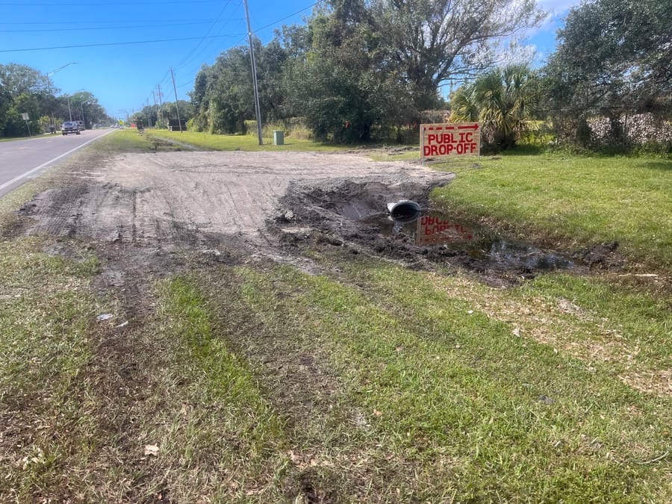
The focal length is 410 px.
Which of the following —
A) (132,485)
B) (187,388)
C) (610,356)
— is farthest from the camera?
(610,356)

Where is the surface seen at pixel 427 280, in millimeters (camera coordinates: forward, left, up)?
(4824, -1087, -337)

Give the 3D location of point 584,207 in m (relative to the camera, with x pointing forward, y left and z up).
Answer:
(7.32, -4.48, 0.79)

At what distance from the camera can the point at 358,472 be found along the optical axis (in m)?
2.12

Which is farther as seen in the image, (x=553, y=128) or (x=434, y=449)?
(x=553, y=128)

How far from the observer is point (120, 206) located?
25.9ft

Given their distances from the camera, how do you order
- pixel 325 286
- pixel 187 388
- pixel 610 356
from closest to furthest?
pixel 187 388 → pixel 610 356 → pixel 325 286

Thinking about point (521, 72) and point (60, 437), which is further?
point (521, 72)

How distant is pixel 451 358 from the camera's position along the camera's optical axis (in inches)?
122

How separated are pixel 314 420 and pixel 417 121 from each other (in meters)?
24.1

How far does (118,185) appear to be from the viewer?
32.5ft

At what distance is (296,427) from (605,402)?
205 cm

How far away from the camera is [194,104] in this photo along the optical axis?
2918 inches

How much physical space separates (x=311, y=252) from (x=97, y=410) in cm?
362

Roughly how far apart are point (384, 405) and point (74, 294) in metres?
3.17

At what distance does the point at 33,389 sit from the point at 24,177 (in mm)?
11031

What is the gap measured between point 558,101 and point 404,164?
541 centimetres

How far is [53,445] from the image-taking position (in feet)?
7.12

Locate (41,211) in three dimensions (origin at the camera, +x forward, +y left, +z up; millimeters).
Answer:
(7090, 5145, 704)

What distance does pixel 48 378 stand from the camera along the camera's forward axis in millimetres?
2658

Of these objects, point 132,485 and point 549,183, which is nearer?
point 132,485

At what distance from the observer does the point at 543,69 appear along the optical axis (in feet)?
44.0

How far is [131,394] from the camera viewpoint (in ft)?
8.47
